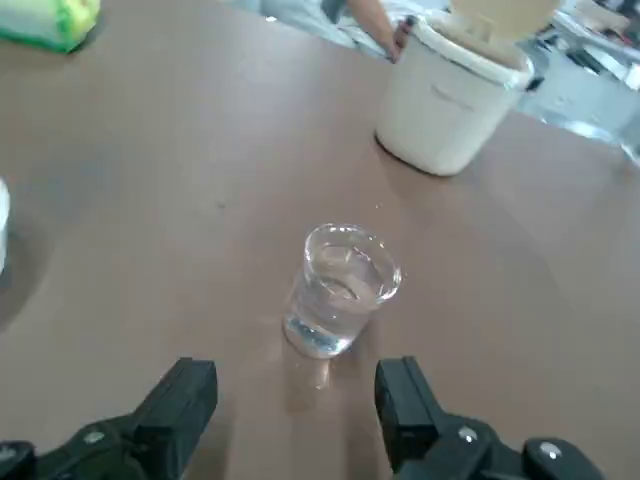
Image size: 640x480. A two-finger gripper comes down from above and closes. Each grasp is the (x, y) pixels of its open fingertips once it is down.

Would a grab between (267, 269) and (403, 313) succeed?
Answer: Yes

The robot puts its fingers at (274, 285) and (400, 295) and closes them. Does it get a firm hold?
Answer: Yes

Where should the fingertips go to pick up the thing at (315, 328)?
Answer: [[284, 256], [394, 319]]

